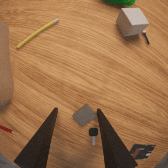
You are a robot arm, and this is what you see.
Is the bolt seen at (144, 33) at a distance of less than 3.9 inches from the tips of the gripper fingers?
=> Nope
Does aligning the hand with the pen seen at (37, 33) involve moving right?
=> Nope
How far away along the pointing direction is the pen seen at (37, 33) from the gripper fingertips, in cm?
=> It's 7.1 centimeters.
